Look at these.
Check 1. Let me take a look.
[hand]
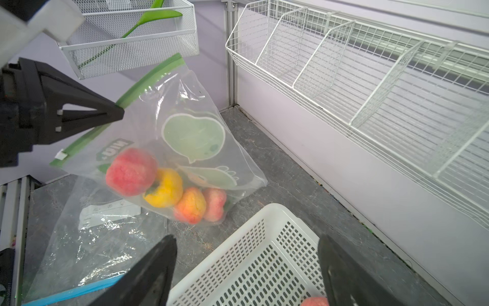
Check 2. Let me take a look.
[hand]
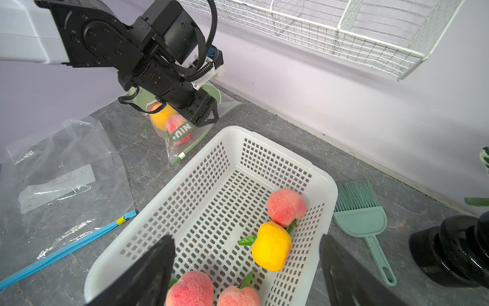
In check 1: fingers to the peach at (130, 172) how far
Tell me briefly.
The separation between the fingertips and the peach at (130, 172) measures 23.4 cm.
